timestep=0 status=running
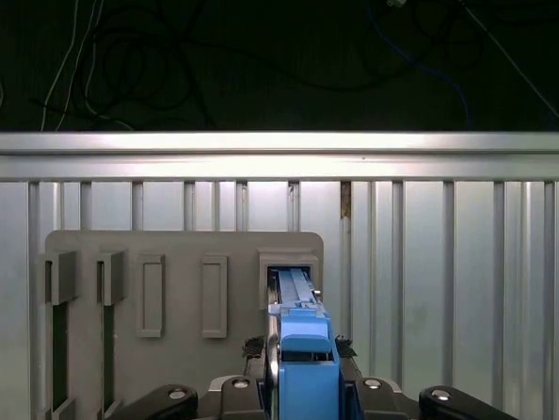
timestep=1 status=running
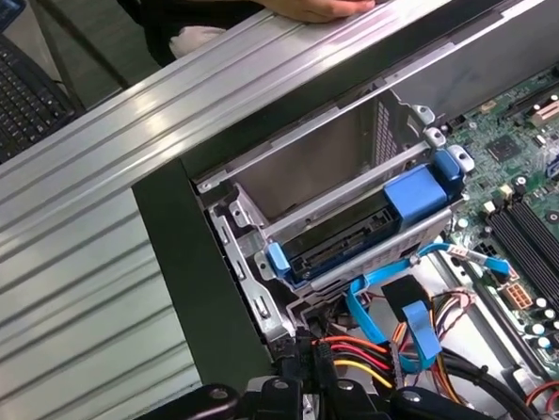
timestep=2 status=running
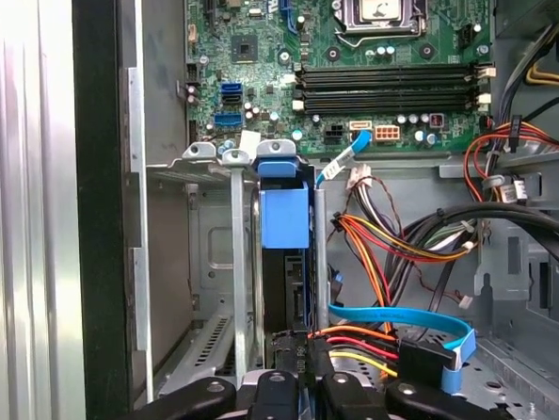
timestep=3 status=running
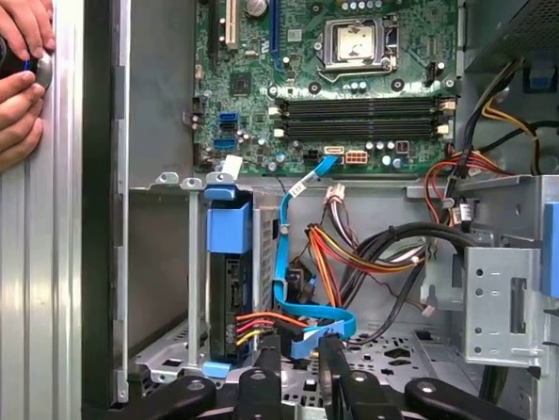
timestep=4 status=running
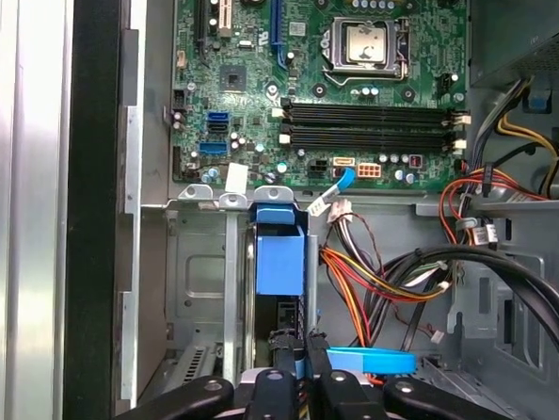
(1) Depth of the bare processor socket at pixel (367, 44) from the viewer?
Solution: ~310 millimeters
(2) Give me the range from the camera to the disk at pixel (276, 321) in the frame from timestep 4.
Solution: ~171 millimeters
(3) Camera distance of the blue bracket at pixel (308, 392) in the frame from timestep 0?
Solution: ~126 millimeters
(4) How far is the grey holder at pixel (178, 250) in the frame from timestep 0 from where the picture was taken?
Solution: ~273 millimeters
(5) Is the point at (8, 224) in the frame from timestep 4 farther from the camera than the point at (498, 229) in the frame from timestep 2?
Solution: Yes
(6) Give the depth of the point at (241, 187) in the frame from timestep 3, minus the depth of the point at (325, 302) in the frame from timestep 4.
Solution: -97 millimeters
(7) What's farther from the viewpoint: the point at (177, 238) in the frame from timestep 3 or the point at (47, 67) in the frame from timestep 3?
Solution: The point at (47, 67) in the frame from timestep 3
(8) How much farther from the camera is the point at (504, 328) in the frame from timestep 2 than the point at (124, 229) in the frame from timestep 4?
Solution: 145 millimeters
